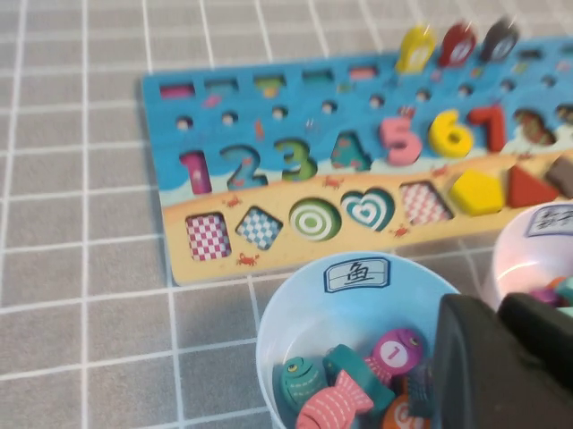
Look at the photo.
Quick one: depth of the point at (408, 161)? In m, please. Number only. 0.386
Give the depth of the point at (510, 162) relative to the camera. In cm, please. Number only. 40.2
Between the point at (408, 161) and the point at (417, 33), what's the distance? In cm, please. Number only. 10.8
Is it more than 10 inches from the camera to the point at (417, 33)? Yes.
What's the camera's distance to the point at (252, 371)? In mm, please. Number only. 303
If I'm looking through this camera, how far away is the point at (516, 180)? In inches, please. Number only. 15.2
